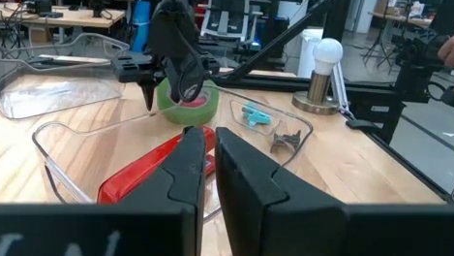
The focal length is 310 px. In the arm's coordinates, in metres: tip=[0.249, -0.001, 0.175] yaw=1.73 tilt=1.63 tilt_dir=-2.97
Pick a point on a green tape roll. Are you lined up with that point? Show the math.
Green tape roll: at (196, 115)
Spot straight below the gripper: below the picture
Gap right in the picture ≈ 0.023 m
Gap up in the picture ≈ 0.404 m
Picture right, in the arm's axes = (cos(yaw), sin(yaw)) = (cos(1.73), sin(1.73)) = (-0.159, 0.987)
Picture up, in the arm's axes = (-sin(yaw), cos(yaw)) = (-0.987, -0.159)
Move = gap right · picture right + gap up · picture up = 0.023 · (-0.159, 0.987) + 0.404 · (-0.987, -0.159) = (-0.402, -0.042) m
Target = tip + move = (0.249, -0.001) + (-0.402, -0.042) = (-0.153, -0.043) m
Distance to move = √((-0.402)² + (-0.042)²) = 0.404 m
Lined up (within 0.02 m)? 0.404 ≥ 0.02, so no
